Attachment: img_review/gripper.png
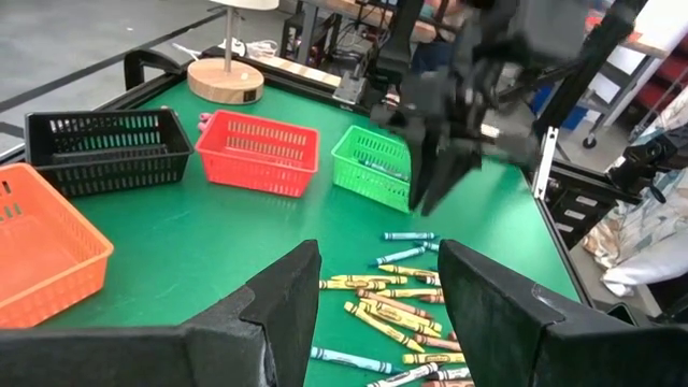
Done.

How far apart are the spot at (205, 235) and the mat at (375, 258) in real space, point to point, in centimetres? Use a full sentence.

The real-world distance between the spot at (205, 235) and the mat at (375, 258) is approximately 20.3 cm.

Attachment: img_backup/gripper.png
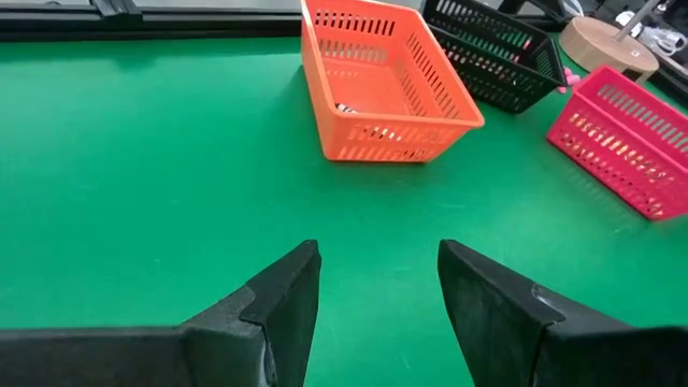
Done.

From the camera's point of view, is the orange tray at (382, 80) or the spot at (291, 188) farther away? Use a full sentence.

Between the spot at (291, 188) and the orange tray at (382, 80), the greater distance from the camera belongs to the orange tray at (382, 80).

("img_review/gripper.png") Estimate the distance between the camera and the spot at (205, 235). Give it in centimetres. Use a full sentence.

The distance between the lens and the spot at (205, 235) is 39.4 cm.

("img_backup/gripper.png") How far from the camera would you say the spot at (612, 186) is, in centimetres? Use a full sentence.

The distance from the camera to the spot at (612, 186) is 32.9 cm.

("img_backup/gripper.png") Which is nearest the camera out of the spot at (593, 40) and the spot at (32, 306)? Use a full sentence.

From the camera's viewpoint, the closer of the spot at (593, 40) and the spot at (32, 306) is the spot at (32, 306).

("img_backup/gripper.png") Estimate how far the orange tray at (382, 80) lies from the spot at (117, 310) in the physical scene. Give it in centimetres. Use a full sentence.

The actual distance between the spot at (117, 310) and the orange tray at (382, 80) is close to 27.6 cm.

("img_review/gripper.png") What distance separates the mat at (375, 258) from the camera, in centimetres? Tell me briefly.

The mat at (375, 258) sits 43.8 cm from the camera.

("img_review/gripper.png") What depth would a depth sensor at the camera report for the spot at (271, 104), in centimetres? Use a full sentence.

Measured from the camera, the spot at (271, 104) is 66.9 cm away.

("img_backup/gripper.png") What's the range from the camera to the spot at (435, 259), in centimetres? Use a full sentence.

Seen from the camera, the spot at (435, 259) lies at a depth of 23.4 cm.

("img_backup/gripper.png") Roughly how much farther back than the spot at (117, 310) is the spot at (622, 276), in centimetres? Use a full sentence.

The front-to-back separation from the spot at (117, 310) back to the spot at (622, 276) is 10.9 cm.

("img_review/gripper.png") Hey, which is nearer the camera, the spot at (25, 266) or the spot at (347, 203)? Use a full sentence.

When the spot at (25, 266) and the spot at (347, 203) are compared by distance to the camera, the closer is the spot at (25, 266).

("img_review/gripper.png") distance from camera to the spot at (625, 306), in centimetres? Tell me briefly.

The spot at (625, 306) sits 44.2 cm from the camera.

